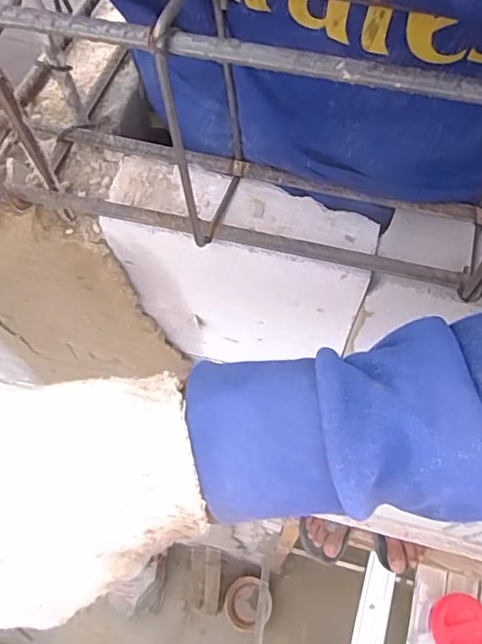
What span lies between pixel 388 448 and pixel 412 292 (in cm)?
13.8

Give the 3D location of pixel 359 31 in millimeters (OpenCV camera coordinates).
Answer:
(54, -132, 239)

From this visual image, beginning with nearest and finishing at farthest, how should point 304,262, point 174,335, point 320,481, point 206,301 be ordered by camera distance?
point 320,481, point 304,262, point 206,301, point 174,335

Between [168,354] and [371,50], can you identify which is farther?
[168,354]

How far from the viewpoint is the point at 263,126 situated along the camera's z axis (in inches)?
11.78

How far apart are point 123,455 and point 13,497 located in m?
0.04

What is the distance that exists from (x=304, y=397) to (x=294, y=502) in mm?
46

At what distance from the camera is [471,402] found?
197 millimetres

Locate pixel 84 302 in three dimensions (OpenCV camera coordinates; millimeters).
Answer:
(-121, -16, 441)

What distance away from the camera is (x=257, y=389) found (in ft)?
0.76

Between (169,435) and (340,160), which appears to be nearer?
(169,435)

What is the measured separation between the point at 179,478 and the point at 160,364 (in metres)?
0.30

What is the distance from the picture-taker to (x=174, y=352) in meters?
0.51

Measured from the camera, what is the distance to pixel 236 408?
0.23 meters

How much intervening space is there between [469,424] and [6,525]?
0.17m

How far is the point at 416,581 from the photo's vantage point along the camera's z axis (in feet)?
4.57

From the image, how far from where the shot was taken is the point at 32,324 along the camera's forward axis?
20.23 inches

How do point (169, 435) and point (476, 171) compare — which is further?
point (476, 171)

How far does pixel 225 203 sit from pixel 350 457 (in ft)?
0.62

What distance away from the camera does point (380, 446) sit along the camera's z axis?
0.21 metres

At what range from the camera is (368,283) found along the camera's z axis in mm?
329

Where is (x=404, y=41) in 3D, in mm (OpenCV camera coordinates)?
(74, -127, 235)

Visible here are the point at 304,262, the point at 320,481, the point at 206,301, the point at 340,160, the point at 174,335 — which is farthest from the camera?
the point at 174,335
